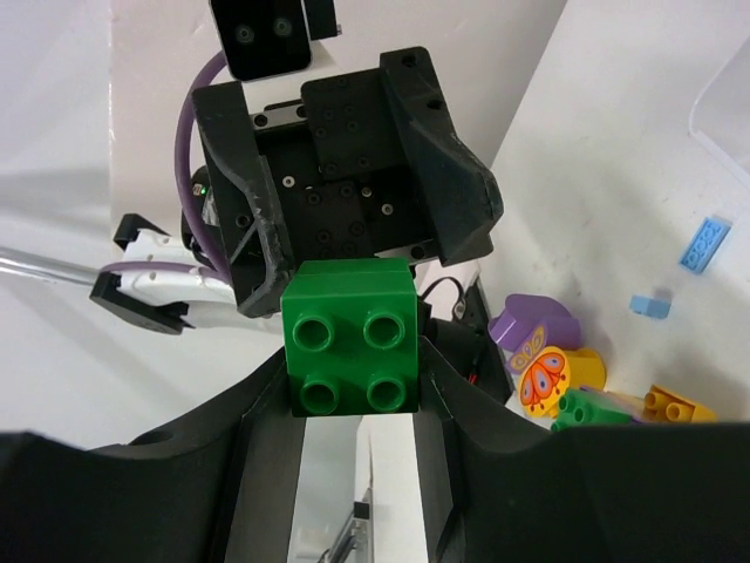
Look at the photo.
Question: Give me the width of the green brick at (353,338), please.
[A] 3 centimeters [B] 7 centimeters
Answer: A

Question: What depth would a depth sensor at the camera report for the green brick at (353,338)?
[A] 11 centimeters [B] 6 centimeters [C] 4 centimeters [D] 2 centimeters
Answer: A

